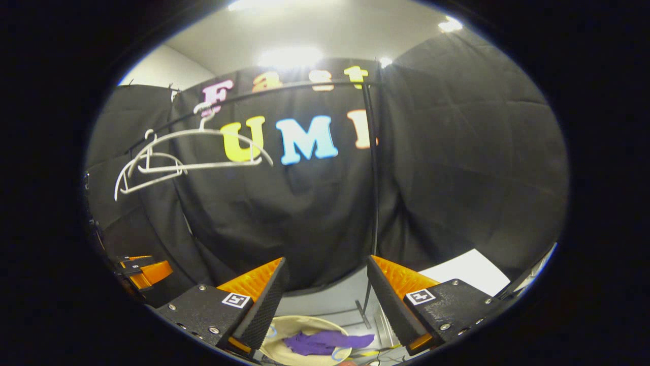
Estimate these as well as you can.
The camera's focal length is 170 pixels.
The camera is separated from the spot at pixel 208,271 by 88 centimeters.
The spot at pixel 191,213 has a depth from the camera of 86 centimeters.
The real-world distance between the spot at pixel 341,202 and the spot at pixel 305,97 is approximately 79 centimeters.
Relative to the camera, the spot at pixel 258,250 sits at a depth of 98 centimeters.
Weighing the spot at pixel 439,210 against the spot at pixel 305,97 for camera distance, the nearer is the spot at pixel 439,210.
